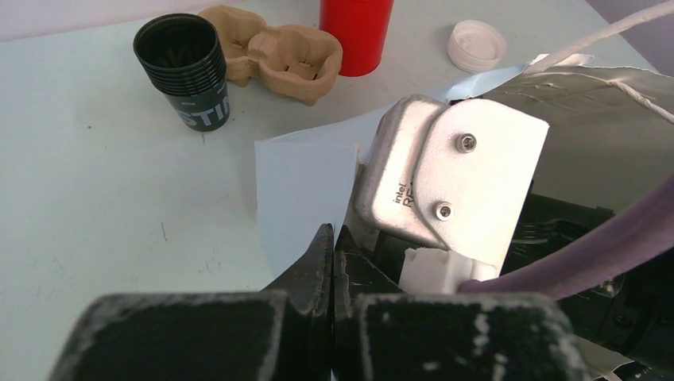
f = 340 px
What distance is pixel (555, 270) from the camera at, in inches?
2.8 in
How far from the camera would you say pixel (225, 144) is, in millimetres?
471 mm
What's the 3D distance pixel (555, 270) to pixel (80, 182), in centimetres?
51.9 cm
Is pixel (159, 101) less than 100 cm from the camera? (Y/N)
Y
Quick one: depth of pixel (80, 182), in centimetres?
43.0 cm
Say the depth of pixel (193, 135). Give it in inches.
18.6 in
